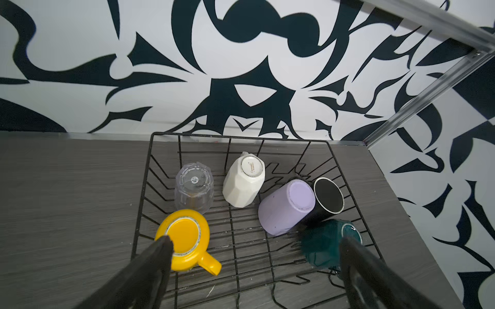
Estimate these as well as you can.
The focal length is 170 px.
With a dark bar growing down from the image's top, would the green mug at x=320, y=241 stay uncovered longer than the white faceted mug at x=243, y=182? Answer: yes
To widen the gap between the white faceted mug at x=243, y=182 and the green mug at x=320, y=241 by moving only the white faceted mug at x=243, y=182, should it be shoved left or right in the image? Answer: left
